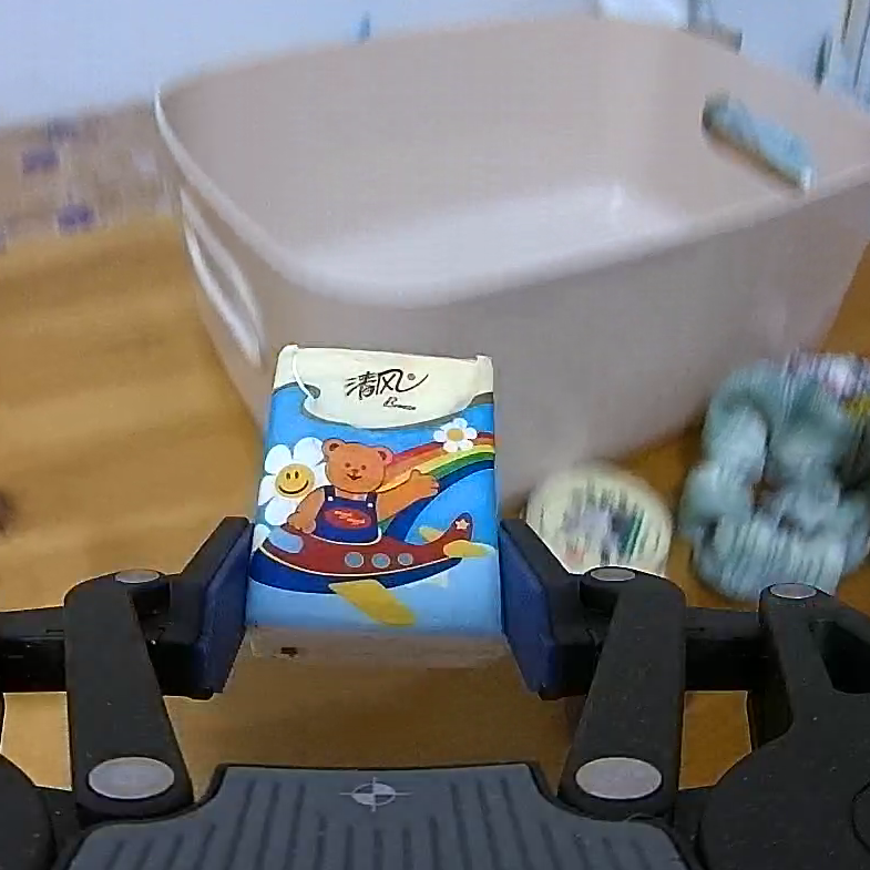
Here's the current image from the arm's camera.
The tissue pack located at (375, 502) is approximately 0.042 m in width.
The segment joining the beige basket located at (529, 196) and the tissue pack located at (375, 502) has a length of 0.345 m.
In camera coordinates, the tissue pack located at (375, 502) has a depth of 0.141 m.
